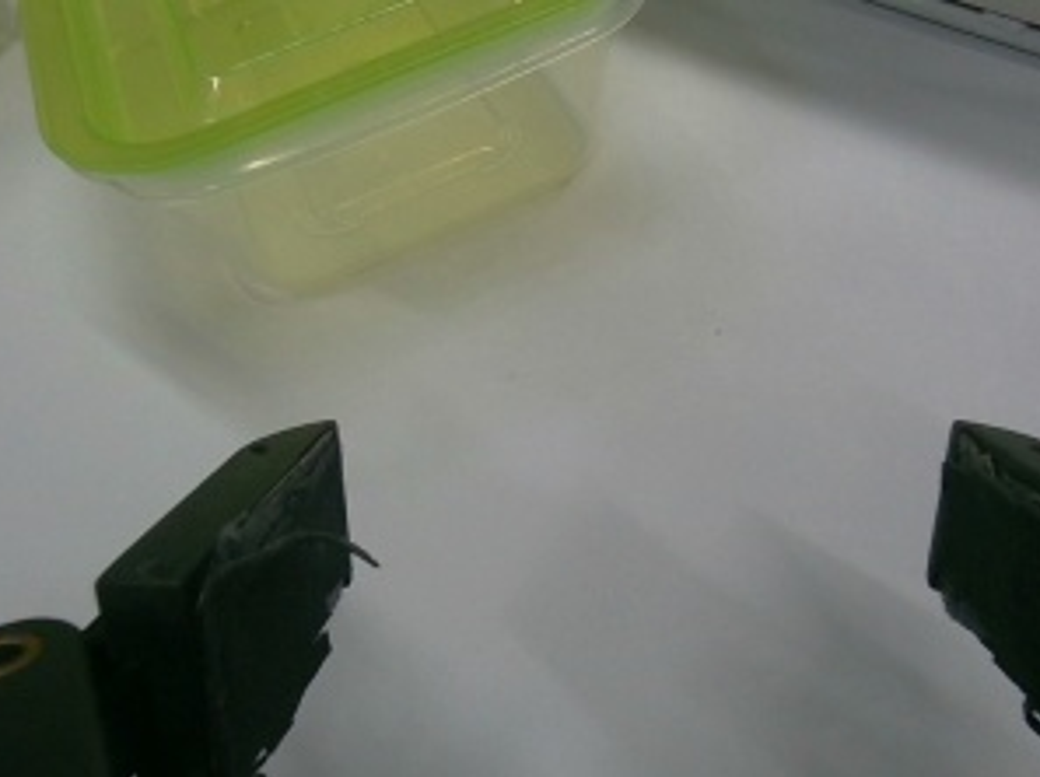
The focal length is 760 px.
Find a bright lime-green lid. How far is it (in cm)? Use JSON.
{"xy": [127, 92], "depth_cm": 13.8}
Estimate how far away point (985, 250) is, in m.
0.153
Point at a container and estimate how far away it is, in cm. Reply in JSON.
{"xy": [334, 127], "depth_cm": 12.2}
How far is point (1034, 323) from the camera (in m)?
0.144
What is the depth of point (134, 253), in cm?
17.8
